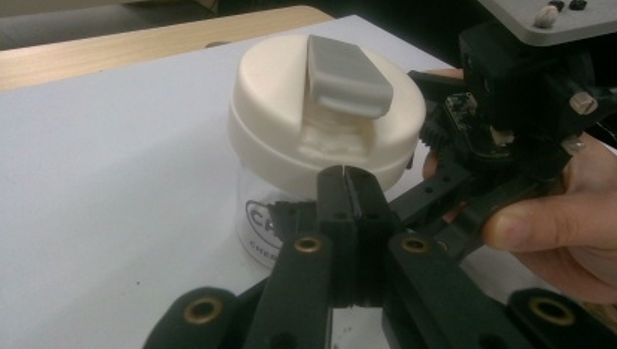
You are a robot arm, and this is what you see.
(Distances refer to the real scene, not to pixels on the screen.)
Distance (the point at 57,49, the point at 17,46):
148 cm
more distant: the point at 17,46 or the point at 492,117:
the point at 17,46
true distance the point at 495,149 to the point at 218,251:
16 cm
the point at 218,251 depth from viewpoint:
19 cm
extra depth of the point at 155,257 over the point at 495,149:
5 cm
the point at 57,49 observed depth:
33 cm
